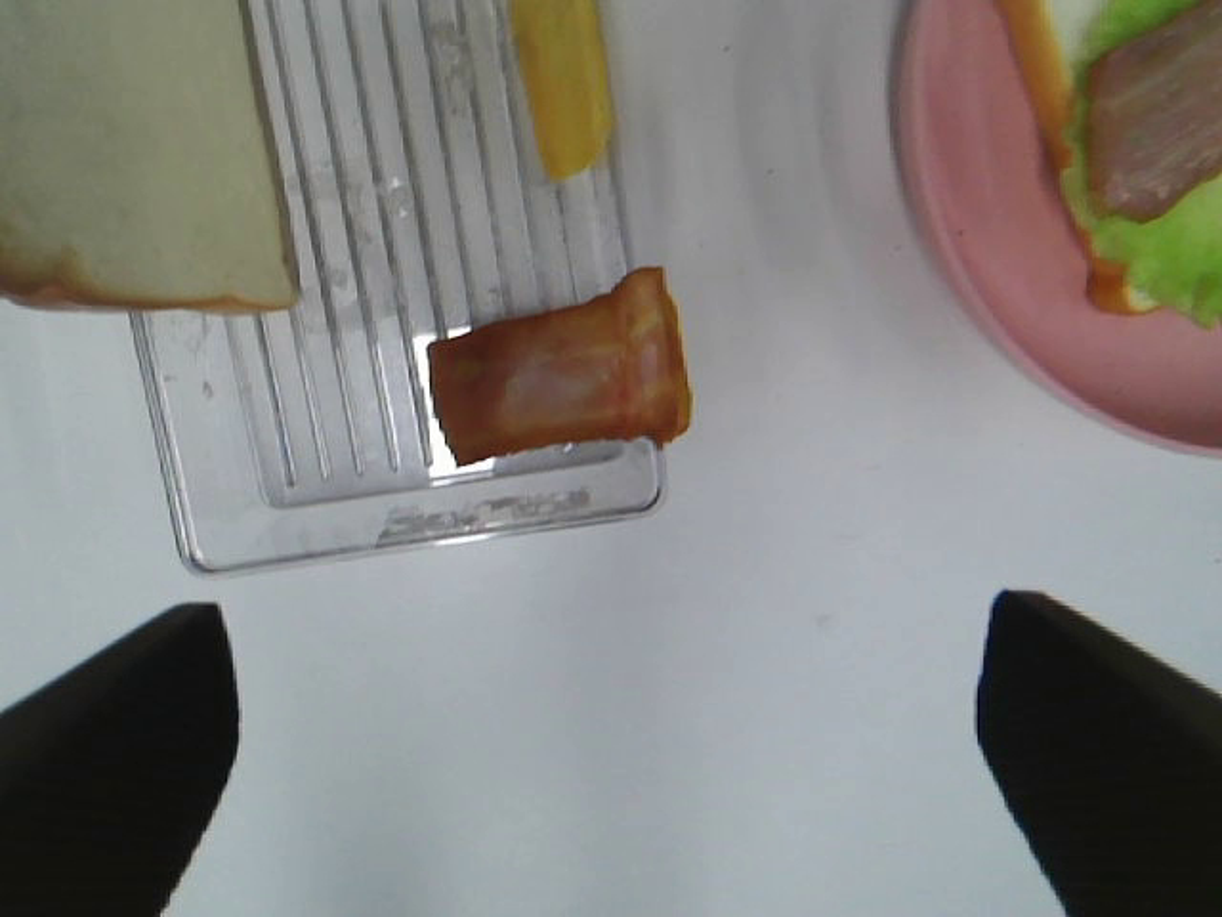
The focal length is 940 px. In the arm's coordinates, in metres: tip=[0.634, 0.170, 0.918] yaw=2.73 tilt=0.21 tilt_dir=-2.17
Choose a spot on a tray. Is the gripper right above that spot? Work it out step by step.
Tray: at (302, 449)
Where the gripper would land: (573, 428)
Offset right in the picture ~ -0.086 m
Offset up in the picture ~ -0.008 m
Picture right, in the arm's axes = (cos(yaw), sin(yaw)) = (cos(2.73), sin(2.73)) = (-0.916, 0.400)
Picture up, in the arm's axes = (-sin(yaw), cos(yaw)) = (-0.400, -0.916)
Move = offset right * picture right + offset up * picture up = -0.086 * (-0.916, 0.400) + (-0.008) * (-0.400, -0.916) = (0.082, -0.027) m
Goal = tip + move = (0.634, 0.170) + (0.082, -0.027) = (0.716, 0.143) m
Distance to move = sqrt(0.082**2 + (-0.027)**2) = 0.086 m
Lined up (within 0.02 m)? 0.086 >= 0.02, so no
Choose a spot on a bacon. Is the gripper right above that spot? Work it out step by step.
Bacon: at (592, 371)
Where the gripper would land: (573, 428)
Offset right in the picture ~ 0.006 m
Offset up in the picture ~ 0.019 m
Picture right, in the arm's axes = (cos(yaw), sin(yaw)) = (cos(2.73), sin(2.73)) = (-0.916, 0.400)
Picture up, in the arm's axes = (-sin(yaw), cos(yaw)) = (-0.400, -0.916)
Move = offset right * picture right + offset up * picture up = 0.006 * (-0.916, 0.400) + 0.019 * (-0.400, -0.916) = (-0.013, -0.015) m
Goal = tip + move = (0.634, 0.170) + (-0.013, -0.015) = (0.621, 0.155) m
Distance to move = sqrt((-0.013)**2 + (-0.015)**2) = 0.01985 m
Lined up (within 0.02 m)? 0.01985 < 0.02, so yes
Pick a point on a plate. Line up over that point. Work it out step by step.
Plate: at (1142, 373)
Where the gripper would land: (573, 428)
Offset right in the picture ~ 0.181 m
Offset up in the picture ~ 0.020 m
Picture right, in the arm's axes = (cos(yaw), sin(yaw)) = (cos(2.73), sin(2.73)) = (-0.916, 0.400)
Picture up, in the arm's axes = (-sin(yaw), cos(yaw)) = (-0.400, -0.916)
Move = offset right * picture right + offset up * picture up = 0.181 * (-0.916, 0.400) + 0.020 * (-0.400, -0.916) = (-0.174, 0.054) m
Goal = tip + move = (0.634, 0.170) + (-0.174, 0.054) = (0.460, 0.224) m
Distance to move = sqrt((-0.174)**2 + 0.054**2) = 0.182 m
Lined up before moving (within 0.02 m)? 0.182 >= 0.02, so no
